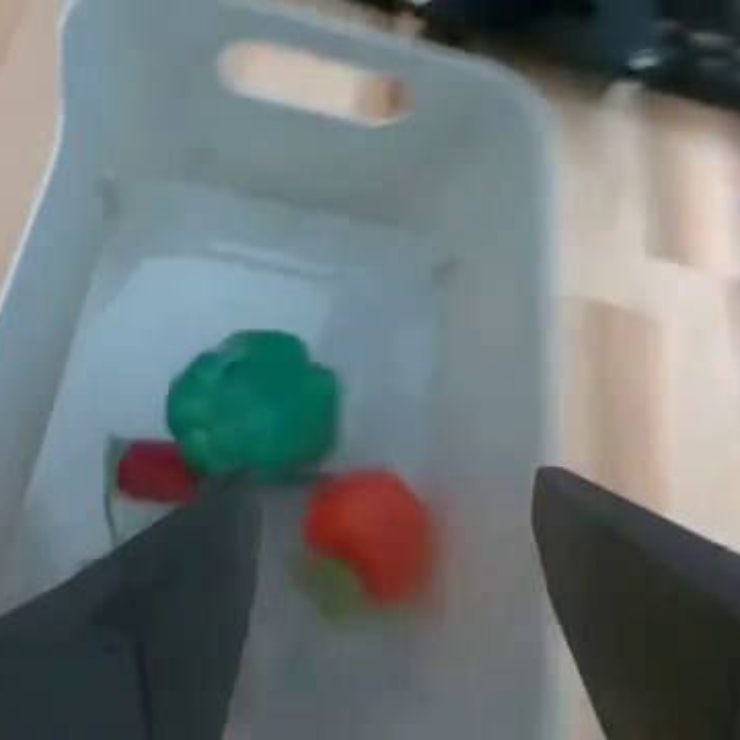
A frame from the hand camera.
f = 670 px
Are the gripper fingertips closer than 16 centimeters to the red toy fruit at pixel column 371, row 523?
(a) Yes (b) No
(a) Yes

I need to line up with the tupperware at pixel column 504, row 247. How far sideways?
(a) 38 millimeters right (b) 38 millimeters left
(a) 38 millimeters right

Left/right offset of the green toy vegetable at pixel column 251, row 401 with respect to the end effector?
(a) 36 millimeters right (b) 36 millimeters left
(b) 36 millimeters left

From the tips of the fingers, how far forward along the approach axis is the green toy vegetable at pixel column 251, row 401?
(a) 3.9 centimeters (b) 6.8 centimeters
(b) 6.8 centimeters

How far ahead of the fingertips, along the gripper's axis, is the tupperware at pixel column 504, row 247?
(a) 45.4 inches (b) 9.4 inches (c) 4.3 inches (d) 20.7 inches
(c) 4.3 inches

